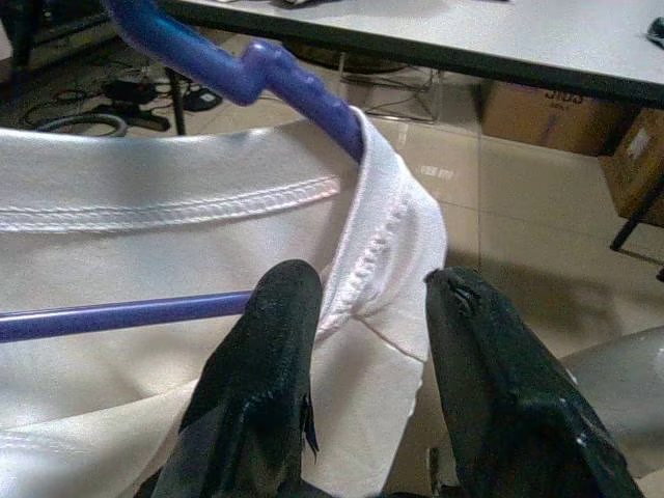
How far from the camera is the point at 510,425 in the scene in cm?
5.9

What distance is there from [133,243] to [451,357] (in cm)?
11.2

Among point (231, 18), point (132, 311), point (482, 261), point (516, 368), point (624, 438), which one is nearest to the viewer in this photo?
point (516, 368)

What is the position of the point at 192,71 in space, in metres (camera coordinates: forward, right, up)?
(0.131, -0.045, 0.055)

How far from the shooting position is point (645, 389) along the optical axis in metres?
0.309

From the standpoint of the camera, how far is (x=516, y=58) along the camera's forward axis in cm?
45.8

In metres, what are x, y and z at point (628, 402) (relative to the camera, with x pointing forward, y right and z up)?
(0.307, 0.213, -0.113)

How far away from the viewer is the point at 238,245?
0.153 m

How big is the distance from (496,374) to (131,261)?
0.407 ft

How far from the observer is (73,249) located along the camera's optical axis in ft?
0.448

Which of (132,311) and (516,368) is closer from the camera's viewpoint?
(516,368)

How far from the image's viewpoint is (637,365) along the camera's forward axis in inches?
12.59

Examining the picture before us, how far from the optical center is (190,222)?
0.145 metres

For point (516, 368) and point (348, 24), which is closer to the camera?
point (516, 368)

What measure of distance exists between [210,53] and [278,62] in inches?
0.84

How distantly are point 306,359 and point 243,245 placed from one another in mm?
85

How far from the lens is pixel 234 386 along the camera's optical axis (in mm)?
60

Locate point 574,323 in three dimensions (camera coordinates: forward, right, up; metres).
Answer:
(0.898, 0.508, -0.162)

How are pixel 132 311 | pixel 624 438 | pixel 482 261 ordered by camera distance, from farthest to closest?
pixel 482 261 > pixel 624 438 > pixel 132 311

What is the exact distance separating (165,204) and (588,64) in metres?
0.494

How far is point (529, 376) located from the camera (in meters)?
0.061

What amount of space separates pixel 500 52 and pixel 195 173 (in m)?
0.441

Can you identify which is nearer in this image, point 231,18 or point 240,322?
point 240,322
